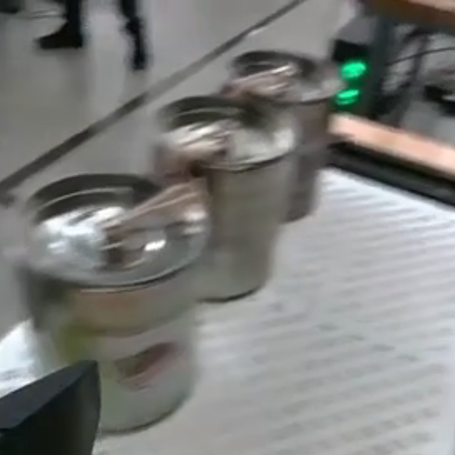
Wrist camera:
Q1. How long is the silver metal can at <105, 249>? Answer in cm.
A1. 11.6 centimetres

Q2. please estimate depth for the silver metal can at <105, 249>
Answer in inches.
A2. 8.3 inches

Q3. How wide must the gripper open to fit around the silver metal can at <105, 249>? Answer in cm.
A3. 6.8 centimetres

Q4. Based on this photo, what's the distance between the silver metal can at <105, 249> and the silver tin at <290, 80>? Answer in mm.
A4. 190 millimetres

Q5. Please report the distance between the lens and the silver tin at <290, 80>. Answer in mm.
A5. 336 millimetres

